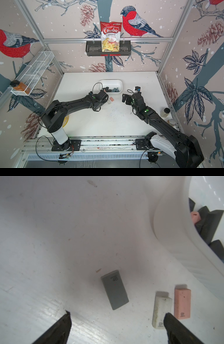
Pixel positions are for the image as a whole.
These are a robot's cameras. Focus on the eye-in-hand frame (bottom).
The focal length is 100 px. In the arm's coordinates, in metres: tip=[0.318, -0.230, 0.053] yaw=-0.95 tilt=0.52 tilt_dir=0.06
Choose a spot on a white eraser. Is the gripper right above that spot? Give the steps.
White eraser: at (160, 309)
Spot straight below the gripper: (108, 302)
Offset right in the image ~ 0.079 m
Offset up in the image ~ -0.020 m
Image right, in the arm's axes = (cos(yaw), sin(yaw)) = (cos(-0.95), sin(-0.95)) = (0.582, -0.813)
Image up, in the arm's axes = (-sin(yaw), cos(yaw)) = (0.813, 0.582)
Move = offset right * image right + offset up * image up = 0.079 * (0.582, -0.813) + (-0.020) * (0.813, 0.582) = (0.030, -0.076) m
New position = tip + move = (0.318, -0.230) + (0.030, -0.076) = (0.348, -0.306) m
Distance to move = sqrt(0.030**2 + (-0.076)**2) = 0.082 m
Lined up (within 0.02 m)? 0.082 >= 0.02, so no
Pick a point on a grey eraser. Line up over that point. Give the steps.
Grey eraser: at (114, 289)
Spot straight below the gripper: (108, 302)
Offset right in the image ~ 0.008 m
Offset up in the image ~ 0.015 m
Image right, in the arm's axes = (cos(yaw), sin(yaw)) = (cos(-0.95), sin(-0.95)) = (0.582, -0.813)
Image up, in the arm's axes = (-sin(yaw), cos(yaw)) = (0.813, 0.582)
Move = offset right * image right + offset up * image up = 0.008 * (0.582, -0.813) + 0.015 * (0.813, 0.582) = (0.017, 0.002) m
New position = tip + move = (0.318, -0.230) + (0.017, 0.002) = (0.335, -0.228) m
Distance to move = sqrt(0.017**2 + 0.002**2) = 0.017 m
Already lined up (within 0.02 m)? 0.017 < 0.02, so yes
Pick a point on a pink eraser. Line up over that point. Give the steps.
Pink eraser: at (182, 301)
Spot straight below the gripper: (108, 302)
Offset right in the image ~ 0.120 m
Offset up in the image ~ -0.012 m
Image right, in the arm's axes = (cos(yaw), sin(yaw)) = (cos(-0.95), sin(-0.95)) = (0.582, -0.813)
Image up, in the arm's axes = (-sin(yaw), cos(yaw)) = (0.813, 0.582)
Move = offset right * image right + offset up * image up = 0.120 * (0.582, -0.813) + (-0.012) * (0.813, 0.582) = (0.060, -0.105) m
New position = tip + move = (0.318, -0.230) + (0.060, -0.105) = (0.378, -0.335) m
Distance to move = sqrt(0.060**2 + (-0.105)**2) = 0.121 m
Already lined up (within 0.02 m)? 0.121 >= 0.02, so no
